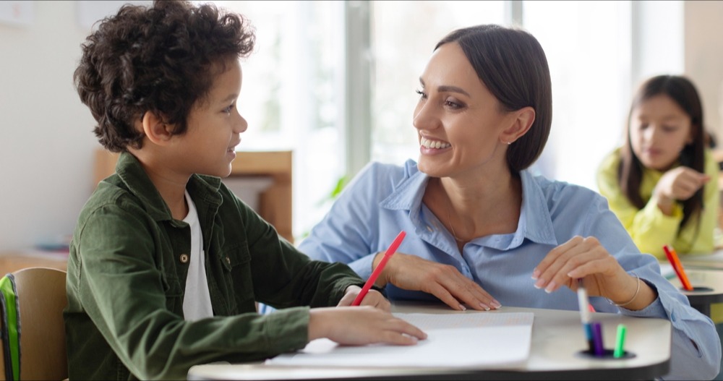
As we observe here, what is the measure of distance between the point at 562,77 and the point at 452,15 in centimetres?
86

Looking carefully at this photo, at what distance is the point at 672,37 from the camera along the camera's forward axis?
4980 millimetres

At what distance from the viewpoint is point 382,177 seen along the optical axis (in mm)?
1902

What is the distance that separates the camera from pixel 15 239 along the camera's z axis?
8.45 ft

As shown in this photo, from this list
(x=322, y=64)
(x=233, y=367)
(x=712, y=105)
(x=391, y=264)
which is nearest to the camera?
(x=233, y=367)

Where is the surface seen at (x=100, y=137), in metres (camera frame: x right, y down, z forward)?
(-0.45, -0.09, 1.43)

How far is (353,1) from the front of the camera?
4.16 meters

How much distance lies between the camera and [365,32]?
419 cm

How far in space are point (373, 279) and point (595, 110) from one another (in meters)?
4.15

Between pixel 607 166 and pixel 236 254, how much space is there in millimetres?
2187

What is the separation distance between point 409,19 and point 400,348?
3.57 meters

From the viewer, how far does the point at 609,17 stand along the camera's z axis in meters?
5.18

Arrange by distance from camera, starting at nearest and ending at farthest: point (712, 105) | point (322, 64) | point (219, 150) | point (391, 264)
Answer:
1. point (219, 150)
2. point (391, 264)
3. point (322, 64)
4. point (712, 105)

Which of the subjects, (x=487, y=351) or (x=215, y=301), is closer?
(x=487, y=351)

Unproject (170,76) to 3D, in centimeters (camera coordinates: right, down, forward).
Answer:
(-30, -18, 131)

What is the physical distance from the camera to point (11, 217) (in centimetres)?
257

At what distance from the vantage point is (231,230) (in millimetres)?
1546

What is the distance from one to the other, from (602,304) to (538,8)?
3633 mm

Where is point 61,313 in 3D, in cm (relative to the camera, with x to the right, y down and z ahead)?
(-49, 20, 138)

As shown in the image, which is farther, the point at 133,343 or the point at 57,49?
the point at 57,49

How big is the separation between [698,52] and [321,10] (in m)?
2.36

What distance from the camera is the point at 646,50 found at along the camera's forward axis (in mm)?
5121

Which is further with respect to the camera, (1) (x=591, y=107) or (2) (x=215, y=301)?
(1) (x=591, y=107)
